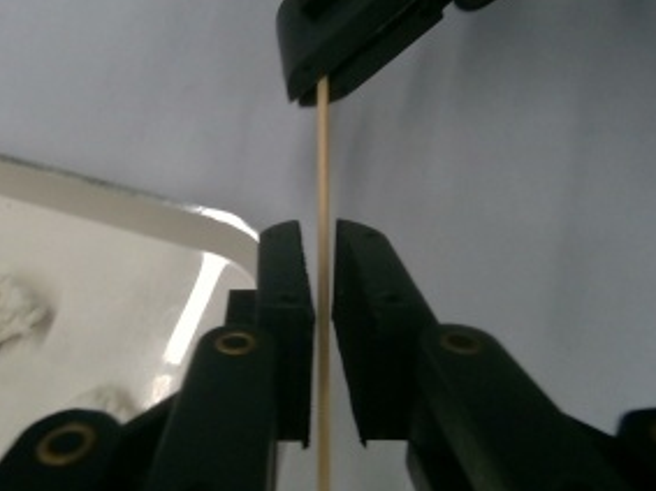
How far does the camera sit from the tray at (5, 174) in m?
roughly 0.142 meters
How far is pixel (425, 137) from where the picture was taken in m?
roughly 0.171 meters
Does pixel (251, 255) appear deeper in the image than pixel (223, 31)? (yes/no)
no
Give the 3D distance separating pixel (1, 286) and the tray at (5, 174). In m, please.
roughly 0.035 meters
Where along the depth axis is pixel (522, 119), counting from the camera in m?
roughly 0.175 meters
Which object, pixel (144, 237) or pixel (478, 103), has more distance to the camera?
pixel (478, 103)
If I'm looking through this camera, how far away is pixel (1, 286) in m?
roughly 0.133 meters
